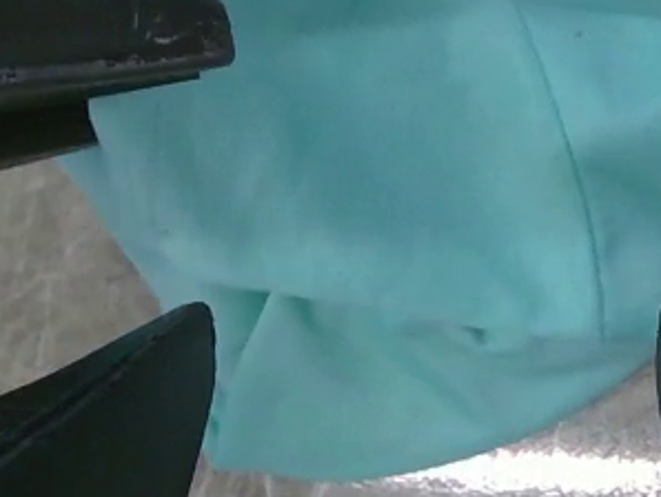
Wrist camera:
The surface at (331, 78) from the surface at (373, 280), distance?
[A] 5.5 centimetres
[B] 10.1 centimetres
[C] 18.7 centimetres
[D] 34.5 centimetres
[A] 5.5 centimetres
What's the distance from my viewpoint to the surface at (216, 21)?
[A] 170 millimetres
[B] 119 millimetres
[A] 170 millimetres
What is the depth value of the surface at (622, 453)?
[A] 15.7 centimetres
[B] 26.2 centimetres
[B] 26.2 centimetres
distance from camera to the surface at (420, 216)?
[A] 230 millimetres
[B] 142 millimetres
[A] 230 millimetres
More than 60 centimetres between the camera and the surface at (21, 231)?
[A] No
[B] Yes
[A] No
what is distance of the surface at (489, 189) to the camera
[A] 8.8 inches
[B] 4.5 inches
[A] 8.8 inches
